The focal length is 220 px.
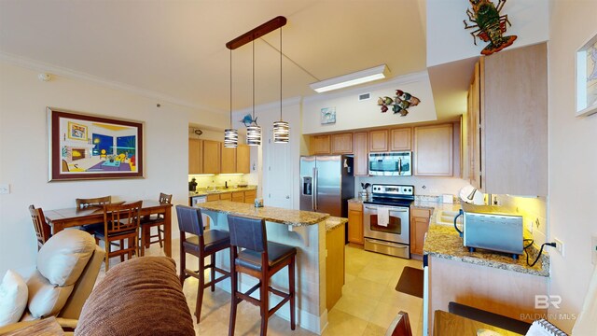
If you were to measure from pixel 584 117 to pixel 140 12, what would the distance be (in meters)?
3.13

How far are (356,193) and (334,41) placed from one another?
2.83 metres

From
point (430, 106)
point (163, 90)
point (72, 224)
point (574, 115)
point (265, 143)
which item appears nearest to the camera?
point (574, 115)

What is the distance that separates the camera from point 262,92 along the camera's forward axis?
4.20 metres

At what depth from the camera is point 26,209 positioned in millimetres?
2920

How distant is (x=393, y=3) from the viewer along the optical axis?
1.90 m

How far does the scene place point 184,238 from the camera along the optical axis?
227 centimetres

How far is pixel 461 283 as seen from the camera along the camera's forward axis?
1496 millimetres

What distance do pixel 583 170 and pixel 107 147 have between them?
512 centimetres

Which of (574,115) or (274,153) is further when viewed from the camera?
(274,153)

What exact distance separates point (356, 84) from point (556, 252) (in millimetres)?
2840

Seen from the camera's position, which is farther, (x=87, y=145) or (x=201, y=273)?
(x=87, y=145)

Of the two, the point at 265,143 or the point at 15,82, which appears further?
the point at 265,143

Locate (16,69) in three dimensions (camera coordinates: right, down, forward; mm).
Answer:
(-3601, -1256, 2842)

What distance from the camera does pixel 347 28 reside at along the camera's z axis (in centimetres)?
226

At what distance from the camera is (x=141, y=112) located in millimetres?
3988

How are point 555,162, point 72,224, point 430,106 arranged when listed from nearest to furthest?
point 555,162, point 72,224, point 430,106

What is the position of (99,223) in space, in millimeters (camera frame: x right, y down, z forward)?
(-2791, 778, 3121)

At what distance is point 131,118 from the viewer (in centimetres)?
386

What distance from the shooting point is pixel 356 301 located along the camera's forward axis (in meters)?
2.42

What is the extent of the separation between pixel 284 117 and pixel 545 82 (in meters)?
3.80

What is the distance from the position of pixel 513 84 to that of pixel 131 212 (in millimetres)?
4144

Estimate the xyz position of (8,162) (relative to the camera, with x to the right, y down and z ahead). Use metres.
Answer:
(-3.63, -0.06, 2.79)
